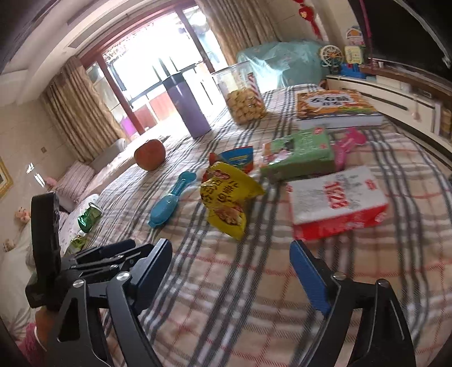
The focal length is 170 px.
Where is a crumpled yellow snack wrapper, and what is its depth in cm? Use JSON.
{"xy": [230, 197], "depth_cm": 15.6}
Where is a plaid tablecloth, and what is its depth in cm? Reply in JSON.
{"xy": [254, 282], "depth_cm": 13.3}
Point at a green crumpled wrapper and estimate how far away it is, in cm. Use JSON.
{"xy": [89, 216], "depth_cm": 35.6}
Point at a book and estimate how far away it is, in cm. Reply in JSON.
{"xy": [334, 108], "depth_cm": 24.1}
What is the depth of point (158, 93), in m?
3.009
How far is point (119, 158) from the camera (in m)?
1.581
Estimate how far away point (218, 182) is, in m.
0.170
